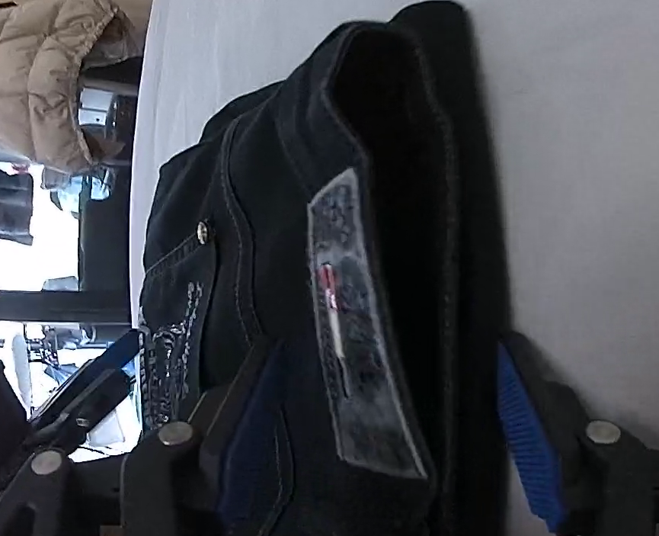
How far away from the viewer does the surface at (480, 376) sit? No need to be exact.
Close to 12 cm.
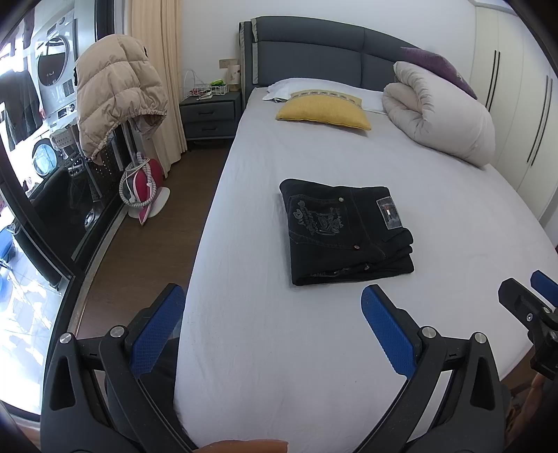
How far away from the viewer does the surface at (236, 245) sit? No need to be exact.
Close to 53 cm.
